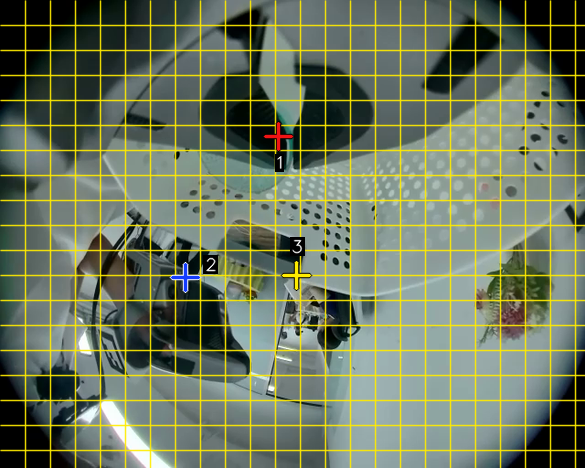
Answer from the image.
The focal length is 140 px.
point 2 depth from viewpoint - 0.16 m
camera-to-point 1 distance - 0.09 m
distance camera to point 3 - 0.13 m
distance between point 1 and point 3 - 0.12 m
